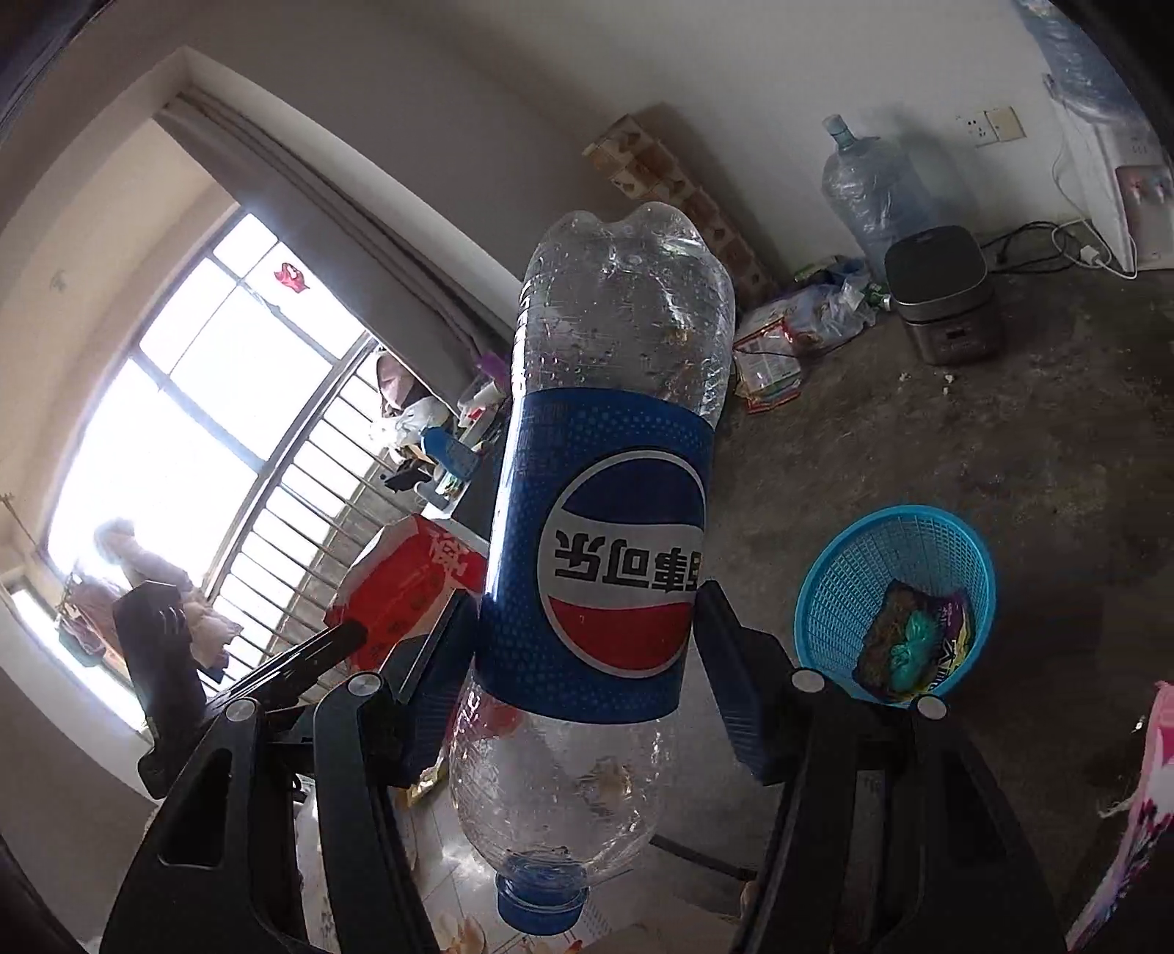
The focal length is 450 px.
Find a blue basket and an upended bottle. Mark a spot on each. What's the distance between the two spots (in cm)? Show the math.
Blue basket: pixel (923, 548), depth ≈ 45.7 cm
Upended bottle: pixel (560, 756), depth ≈ 9.1 cm
Difference across the image ≈ 44.5 cm
Depth difference = 45.7 - 9.1 = 36.6 cm
Distance = sqrt(difference across the image^2 + depth difference^2) = sqrt(44.5^2 + 36.6^2) = 57.6 cm
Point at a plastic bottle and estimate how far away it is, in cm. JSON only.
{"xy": [874, 190], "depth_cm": 70.8}
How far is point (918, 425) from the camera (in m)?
0.706
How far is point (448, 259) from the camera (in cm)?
129.6
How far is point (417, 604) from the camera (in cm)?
27.4
